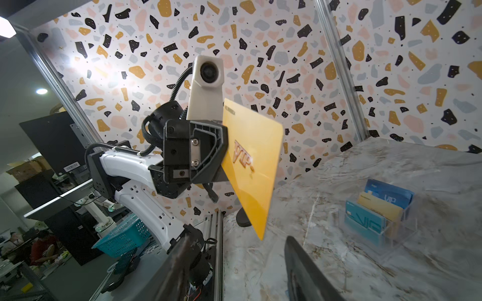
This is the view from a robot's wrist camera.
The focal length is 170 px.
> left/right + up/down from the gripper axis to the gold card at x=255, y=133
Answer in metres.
0.009 m right, 0.055 m up
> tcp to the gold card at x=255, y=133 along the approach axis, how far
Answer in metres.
0.021 m
